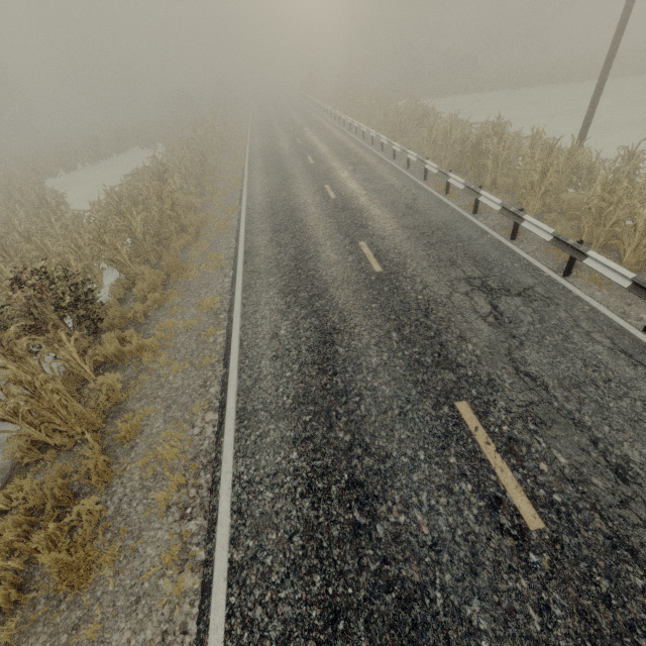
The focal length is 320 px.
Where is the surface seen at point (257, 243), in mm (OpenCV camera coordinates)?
(-2116, -2576, 10500)

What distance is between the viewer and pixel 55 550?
387 centimetres

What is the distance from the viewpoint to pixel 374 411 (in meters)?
5.04

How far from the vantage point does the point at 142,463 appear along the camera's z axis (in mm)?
5105

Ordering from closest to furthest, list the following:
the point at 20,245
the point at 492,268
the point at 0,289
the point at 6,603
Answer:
the point at 6,603, the point at 492,268, the point at 0,289, the point at 20,245

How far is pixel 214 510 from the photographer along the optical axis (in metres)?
4.36

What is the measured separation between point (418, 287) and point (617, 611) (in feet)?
18.5

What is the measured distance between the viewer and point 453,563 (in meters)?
3.46

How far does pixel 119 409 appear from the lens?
6.10 meters

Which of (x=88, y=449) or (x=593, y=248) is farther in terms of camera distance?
(x=593, y=248)

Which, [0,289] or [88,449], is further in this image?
[0,289]

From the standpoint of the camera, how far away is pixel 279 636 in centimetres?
326

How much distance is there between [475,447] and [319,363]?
2.84 meters

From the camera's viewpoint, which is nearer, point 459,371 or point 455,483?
point 455,483

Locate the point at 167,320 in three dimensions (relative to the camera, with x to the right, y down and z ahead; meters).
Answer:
(-3.82, -0.06, 7.90)

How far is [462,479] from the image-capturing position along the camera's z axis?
13.4ft

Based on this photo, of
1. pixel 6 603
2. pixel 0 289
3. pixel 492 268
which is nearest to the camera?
pixel 6 603

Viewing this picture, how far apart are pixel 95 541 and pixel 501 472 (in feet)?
17.7

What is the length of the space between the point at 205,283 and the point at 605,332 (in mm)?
9277

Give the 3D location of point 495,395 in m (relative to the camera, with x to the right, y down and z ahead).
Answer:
(2.65, 1.11, 4.97)

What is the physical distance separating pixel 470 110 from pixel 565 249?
1133 inches
